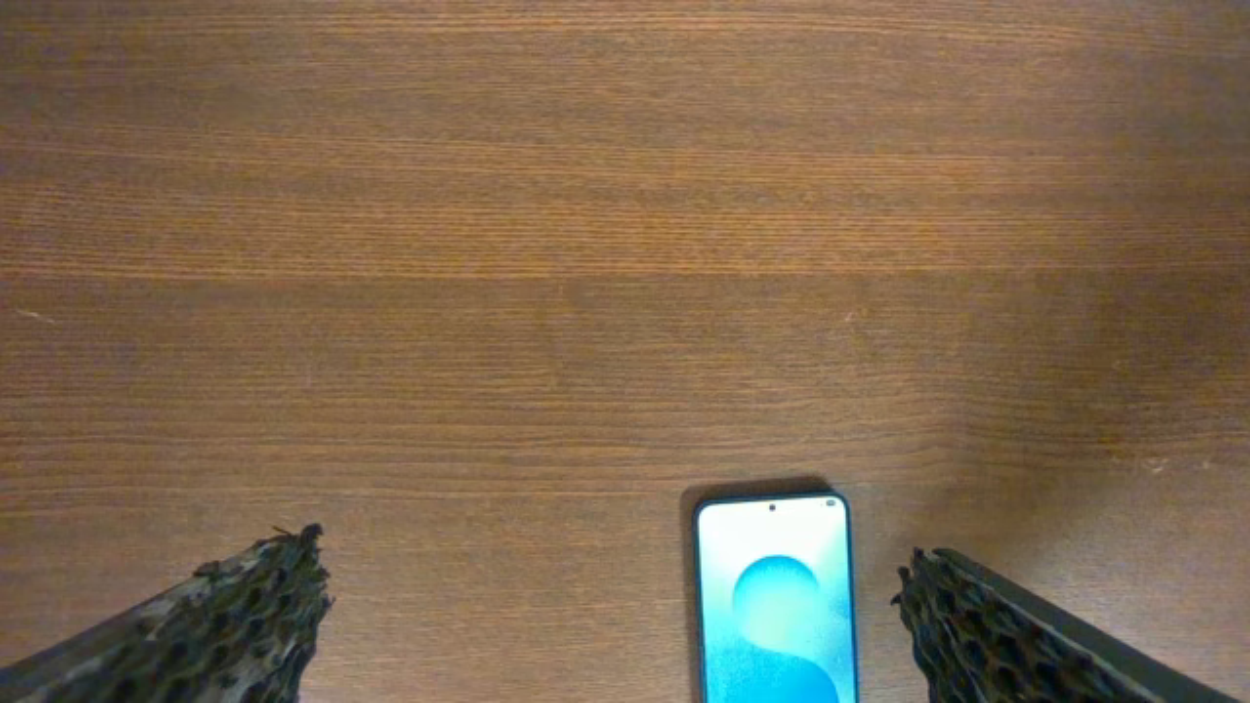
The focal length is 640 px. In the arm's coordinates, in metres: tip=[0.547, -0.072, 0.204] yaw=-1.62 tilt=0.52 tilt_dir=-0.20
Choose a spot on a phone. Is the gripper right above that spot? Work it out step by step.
Phone: pixel (770, 539)
Going straight down, the gripper lands at: (585, 447)
Error right in the image: about 0.087 m
Error up in the image: about -0.043 m
Image right, in the arm's axes = (cos(yaw), sin(yaw)) = (cos(-1.62), sin(-1.62)) = (-0.049, -0.999)
Image up, in the arm's axes = (-sin(yaw), cos(yaw)) = (0.999, -0.049)
Move = error right * image right + error up * image up = 0.087 * (-0.049, -0.999) + (-0.043) * (0.999, -0.049) = (-0.047, -0.085) m
Goal = tip + move = (0.547, -0.072) + (-0.047, -0.085) = (0.500, -0.157) m
Distance to move = sqrt((-0.047)^2 + (-0.085)^2) = 0.097 m
Lined up (within 0.02 m)? 0.097 >= 0.02, so no
